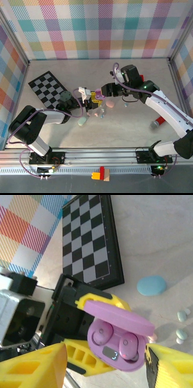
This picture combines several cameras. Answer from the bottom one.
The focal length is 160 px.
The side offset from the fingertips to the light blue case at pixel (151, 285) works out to 10.0 cm to the right.
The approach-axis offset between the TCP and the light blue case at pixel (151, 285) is 23.8 cm.
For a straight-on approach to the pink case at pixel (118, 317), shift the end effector 0.9 cm to the right and 0.7 cm up.
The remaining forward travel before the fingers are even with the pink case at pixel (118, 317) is 2.4 cm.
